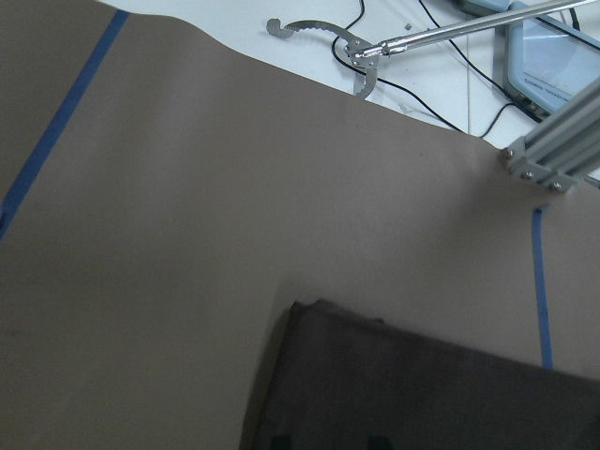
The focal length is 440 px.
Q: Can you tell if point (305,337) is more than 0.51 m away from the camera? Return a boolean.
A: false
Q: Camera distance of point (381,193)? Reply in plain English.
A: Point (381,193) lies at roughly 0.361 m from the camera.
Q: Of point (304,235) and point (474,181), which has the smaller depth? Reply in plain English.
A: Comparing point (304,235) with point (474,181), the nearer to the camera is point (304,235).
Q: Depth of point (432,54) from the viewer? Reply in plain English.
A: The depth at point (432,54) is 0.635 m.
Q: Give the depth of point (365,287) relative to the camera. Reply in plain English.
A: The depth at point (365,287) is 0.321 m.
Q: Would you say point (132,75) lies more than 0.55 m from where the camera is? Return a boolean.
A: false
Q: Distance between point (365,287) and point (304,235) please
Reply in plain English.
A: A string stretched from point (365,287) to point (304,235) would measure 0.059 m.
